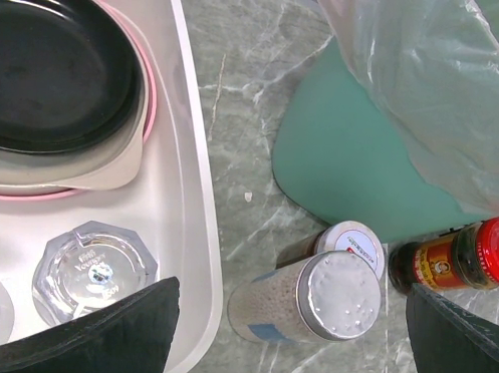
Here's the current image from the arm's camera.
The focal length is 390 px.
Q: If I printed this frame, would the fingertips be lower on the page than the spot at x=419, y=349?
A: No.
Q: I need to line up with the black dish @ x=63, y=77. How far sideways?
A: Left 18.7cm.
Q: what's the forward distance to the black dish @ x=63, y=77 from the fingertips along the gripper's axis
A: About 20.9cm.
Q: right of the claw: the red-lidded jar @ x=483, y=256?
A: Yes.
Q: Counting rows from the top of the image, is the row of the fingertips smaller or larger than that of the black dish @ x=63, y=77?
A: Larger.
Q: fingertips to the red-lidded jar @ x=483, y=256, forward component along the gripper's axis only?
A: About 13.6cm.
